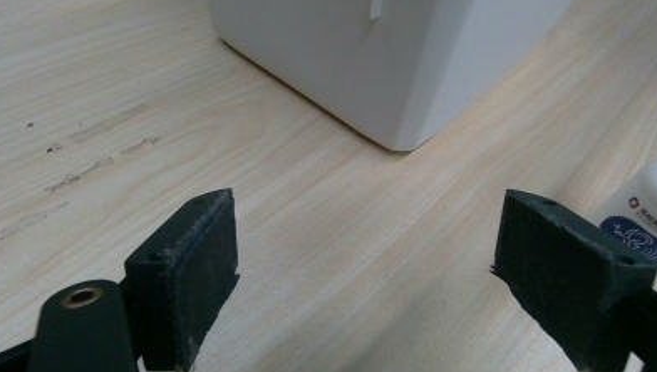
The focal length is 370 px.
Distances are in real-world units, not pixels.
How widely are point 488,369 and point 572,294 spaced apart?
7.2cm

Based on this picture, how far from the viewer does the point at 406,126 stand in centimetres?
16.3

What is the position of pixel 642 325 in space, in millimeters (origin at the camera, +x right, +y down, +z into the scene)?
(57, 25, 64)

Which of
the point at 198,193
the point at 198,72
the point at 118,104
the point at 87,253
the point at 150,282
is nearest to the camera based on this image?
the point at 150,282

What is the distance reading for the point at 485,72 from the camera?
18.6 centimetres

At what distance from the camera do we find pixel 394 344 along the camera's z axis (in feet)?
0.43

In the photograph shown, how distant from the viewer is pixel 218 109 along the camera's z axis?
0.658 ft

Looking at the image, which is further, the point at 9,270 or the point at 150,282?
the point at 9,270

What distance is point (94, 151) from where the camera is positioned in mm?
178

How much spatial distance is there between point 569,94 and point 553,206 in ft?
0.62

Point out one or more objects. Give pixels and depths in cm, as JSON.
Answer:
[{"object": "bottle", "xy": [649, 215], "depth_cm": 11.9}]

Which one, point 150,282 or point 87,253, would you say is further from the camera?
point 87,253

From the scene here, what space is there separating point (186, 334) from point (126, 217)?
10.8 centimetres

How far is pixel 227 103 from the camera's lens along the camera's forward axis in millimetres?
204

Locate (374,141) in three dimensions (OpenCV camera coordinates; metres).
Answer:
(0.023, -0.022, 0.183)

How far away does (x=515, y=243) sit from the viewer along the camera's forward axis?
91mm

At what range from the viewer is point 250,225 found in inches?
6.23

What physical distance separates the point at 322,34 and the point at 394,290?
11.5cm
